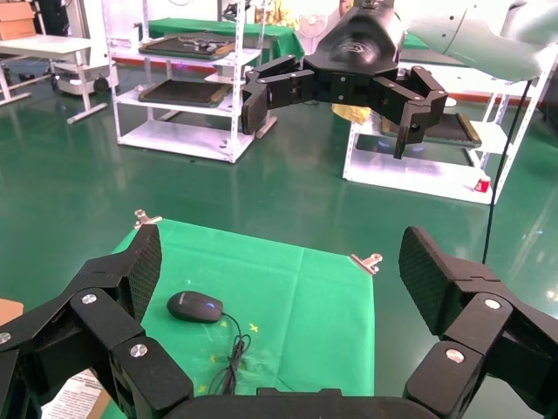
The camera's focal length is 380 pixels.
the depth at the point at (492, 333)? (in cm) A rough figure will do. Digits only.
10
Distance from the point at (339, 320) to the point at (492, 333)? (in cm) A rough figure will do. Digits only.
67
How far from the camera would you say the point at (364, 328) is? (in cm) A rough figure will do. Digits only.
73
